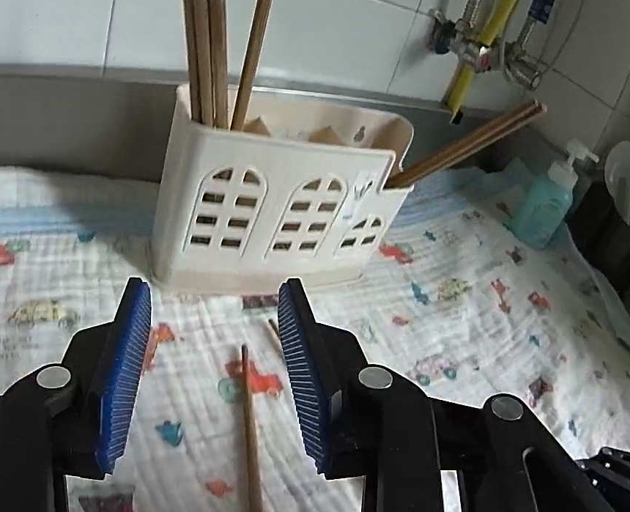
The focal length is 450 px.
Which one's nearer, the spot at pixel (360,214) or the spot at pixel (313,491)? spot at pixel (313,491)
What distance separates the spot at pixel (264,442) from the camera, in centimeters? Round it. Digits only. 27
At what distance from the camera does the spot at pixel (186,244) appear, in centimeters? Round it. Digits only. 31
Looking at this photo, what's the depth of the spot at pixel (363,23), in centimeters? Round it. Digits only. 44
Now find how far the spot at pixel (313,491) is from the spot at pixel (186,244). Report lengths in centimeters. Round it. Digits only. 19
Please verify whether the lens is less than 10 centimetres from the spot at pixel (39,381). yes
